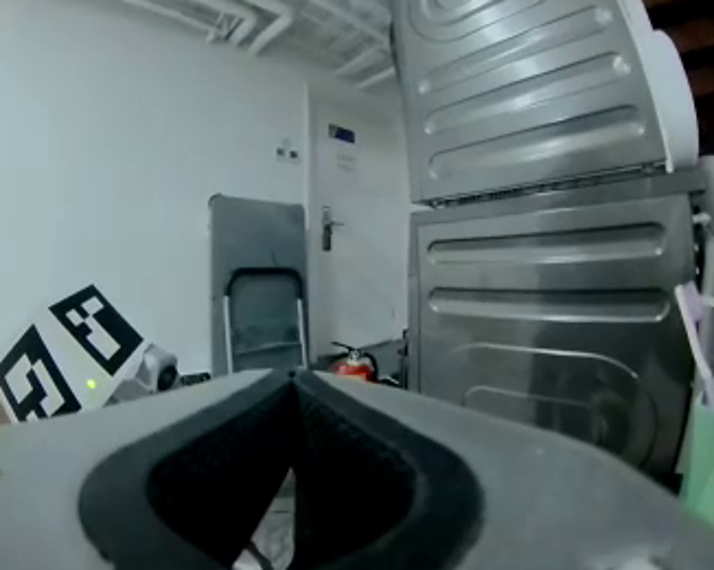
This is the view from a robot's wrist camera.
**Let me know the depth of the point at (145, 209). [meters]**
1.5

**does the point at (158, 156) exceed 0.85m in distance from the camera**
Yes.

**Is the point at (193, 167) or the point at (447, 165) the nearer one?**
point at (447, 165)

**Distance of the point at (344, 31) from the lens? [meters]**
2.1

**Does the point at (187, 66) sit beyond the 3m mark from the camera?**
No.

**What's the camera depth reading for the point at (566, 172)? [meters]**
0.5

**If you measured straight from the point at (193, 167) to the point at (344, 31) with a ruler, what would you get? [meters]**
1.6

